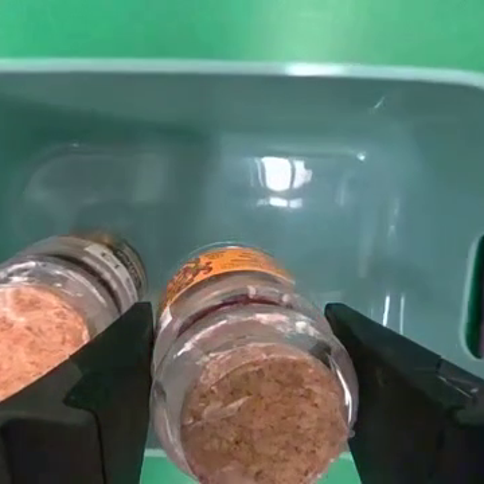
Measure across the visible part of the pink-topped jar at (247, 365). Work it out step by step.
Real span ≈ 3.7 cm
Edge pixels: (152, 365), (351, 365)
Apparent span = 351 - 152 = 199 px
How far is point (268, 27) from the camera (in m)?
0.141
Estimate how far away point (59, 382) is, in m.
0.066
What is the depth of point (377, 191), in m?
0.147
